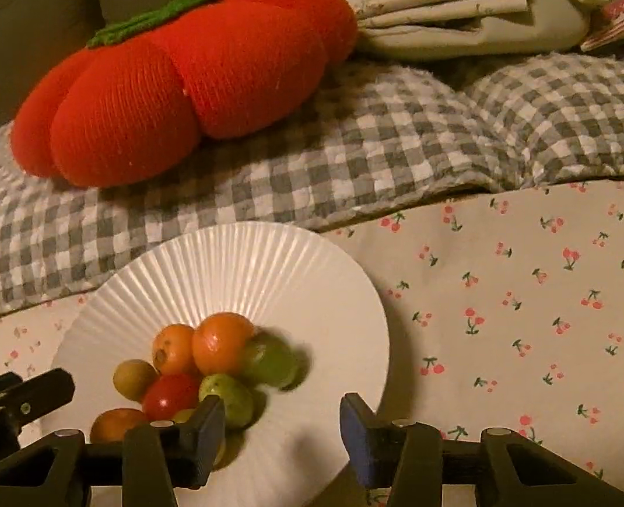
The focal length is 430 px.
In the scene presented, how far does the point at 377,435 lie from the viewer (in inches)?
3.68

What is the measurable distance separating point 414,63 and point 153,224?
0.344m

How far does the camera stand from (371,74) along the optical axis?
43.3 cm

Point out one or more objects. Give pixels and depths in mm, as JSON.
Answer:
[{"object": "green fruit", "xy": [277, 361], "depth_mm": 226}, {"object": "cherry-print cloth", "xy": [574, 317], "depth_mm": 234}, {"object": "white plate", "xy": [329, 271], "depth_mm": 259}, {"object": "red fruit", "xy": [172, 393], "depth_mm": 220}, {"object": "checked blanket", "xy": [283, 148], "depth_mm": 354}]

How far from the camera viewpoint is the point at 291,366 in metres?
0.229

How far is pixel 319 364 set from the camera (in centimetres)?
23.4

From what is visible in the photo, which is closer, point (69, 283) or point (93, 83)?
point (93, 83)

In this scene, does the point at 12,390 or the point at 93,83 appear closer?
the point at 12,390

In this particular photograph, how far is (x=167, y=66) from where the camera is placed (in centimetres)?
30.1

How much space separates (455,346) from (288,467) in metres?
0.121

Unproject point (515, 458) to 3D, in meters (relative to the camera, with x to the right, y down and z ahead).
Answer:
(0.043, 0.041, 0.076)

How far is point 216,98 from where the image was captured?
0.305m

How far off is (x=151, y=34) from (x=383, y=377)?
332 millimetres

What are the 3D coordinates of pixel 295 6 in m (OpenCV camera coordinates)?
(-0.010, -0.215, 0.334)

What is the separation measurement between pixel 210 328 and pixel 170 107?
17.0 cm

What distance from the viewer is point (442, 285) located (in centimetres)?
27.9

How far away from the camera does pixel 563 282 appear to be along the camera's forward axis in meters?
0.254

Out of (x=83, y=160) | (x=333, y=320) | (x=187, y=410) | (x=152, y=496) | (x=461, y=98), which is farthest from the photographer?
(x=461, y=98)
